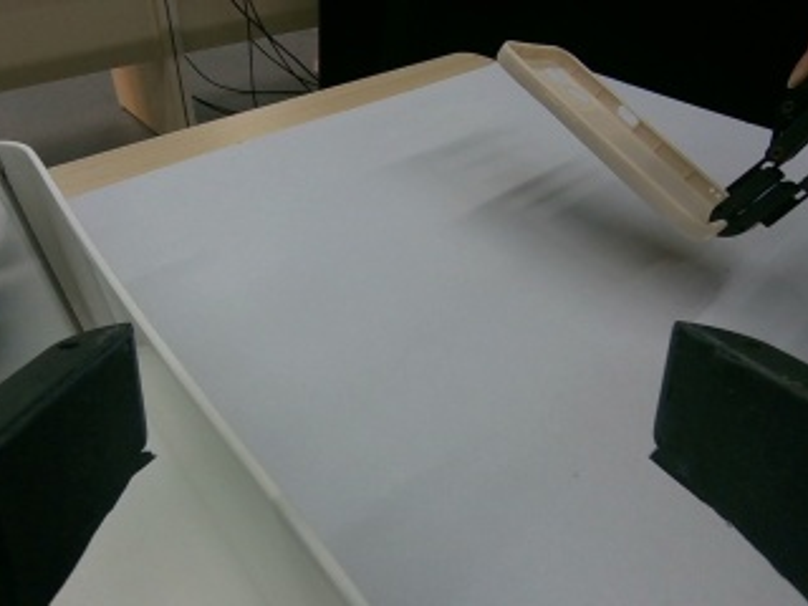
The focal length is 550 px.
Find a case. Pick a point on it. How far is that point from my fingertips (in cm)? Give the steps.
Where the fingertips would meet: at (402, 339), depth ≈ 11.4 cm
Case: at (609, 135), depth ≈ 33.5 cm
Forward = object depth - fingertip depth = 33.5 - 11.4 = 22.1 cm
Right of the fingertips ≈ 14.7 cm
Down from the fingertips ≈ -11.1 cm
Straight-line distance = sqrt(forward^2 + right^2 + down^2) = sqrt(22.1^2 + 14.7^2 + (-11.1)^2) = 28.8 cm
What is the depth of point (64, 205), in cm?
21.1
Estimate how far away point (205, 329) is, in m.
0.29
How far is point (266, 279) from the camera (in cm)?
32.6
